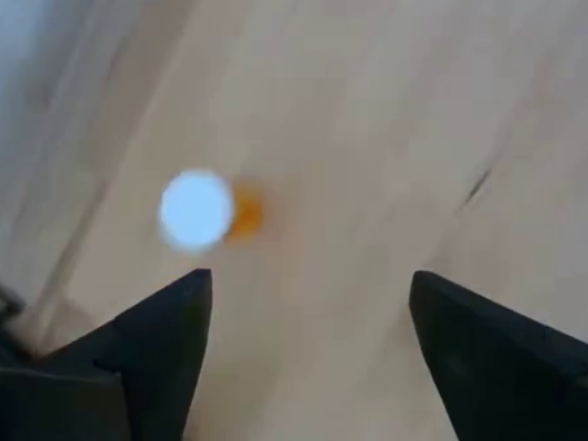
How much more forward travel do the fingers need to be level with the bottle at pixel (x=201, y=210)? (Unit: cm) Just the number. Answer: 12.5
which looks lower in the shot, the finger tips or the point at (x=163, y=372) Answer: the point at (x=163, y=372)
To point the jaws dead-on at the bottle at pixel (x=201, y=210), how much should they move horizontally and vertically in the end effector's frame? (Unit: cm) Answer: left 4.7; down 2.5
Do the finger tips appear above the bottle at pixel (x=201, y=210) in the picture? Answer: no
